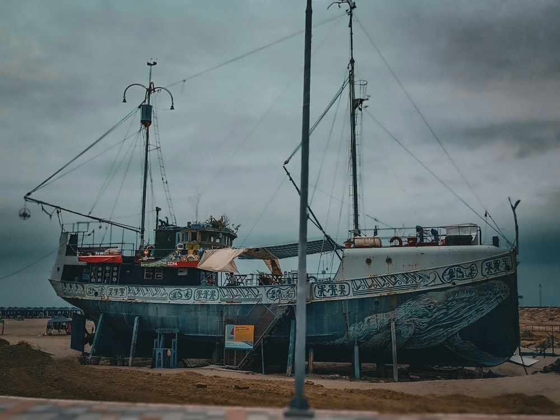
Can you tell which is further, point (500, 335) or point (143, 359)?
point (143, 359)

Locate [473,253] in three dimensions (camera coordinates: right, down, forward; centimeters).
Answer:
(906, 203, 2314)

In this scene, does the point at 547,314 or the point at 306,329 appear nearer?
the point at 306,329

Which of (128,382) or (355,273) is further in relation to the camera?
(355,273)

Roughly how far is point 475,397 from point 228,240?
65.9 feet

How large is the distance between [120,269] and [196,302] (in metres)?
6.82

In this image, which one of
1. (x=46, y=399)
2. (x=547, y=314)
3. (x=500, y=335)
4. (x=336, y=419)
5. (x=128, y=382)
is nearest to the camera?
(x=336, y=419)

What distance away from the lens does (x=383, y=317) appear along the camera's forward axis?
921 inches

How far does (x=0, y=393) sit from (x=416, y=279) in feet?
55.9

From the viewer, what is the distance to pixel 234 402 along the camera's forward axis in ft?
40.4

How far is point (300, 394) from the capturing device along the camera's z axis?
32.6 feet

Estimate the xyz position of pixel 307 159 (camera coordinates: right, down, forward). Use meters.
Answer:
(0.64, -1.18, 11.65)

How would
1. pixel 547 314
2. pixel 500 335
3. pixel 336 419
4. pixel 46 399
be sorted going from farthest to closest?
pixel 547 314
pixel 500 335
pixel 46 399
pixel 336 419

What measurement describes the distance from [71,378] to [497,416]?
1454 centimetres

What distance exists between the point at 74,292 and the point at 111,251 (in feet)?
11.0

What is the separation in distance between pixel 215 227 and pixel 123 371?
1153 cm

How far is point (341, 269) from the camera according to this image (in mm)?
24406

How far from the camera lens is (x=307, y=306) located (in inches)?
950

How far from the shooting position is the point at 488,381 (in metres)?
19.0

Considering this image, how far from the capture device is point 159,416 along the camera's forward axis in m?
9.80

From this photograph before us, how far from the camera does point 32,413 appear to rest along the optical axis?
33.6ft

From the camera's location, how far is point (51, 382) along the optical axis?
16.8 metres

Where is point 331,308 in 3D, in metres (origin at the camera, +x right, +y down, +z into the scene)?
(2.54, 4.86, 24.27)
